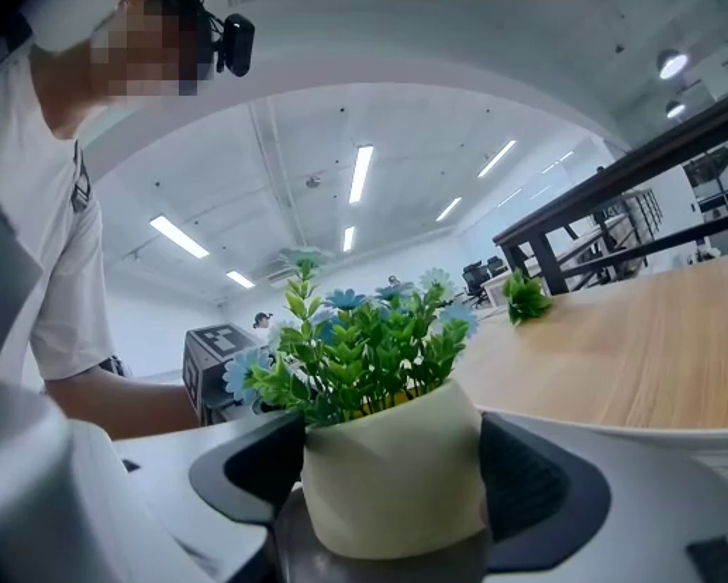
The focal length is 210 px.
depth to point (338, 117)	2.49 metres.
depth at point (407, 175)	4.38 metres.
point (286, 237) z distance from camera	4.82 metres.
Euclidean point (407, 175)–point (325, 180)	1.86 metres.
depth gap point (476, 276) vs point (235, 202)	2.10 metres.
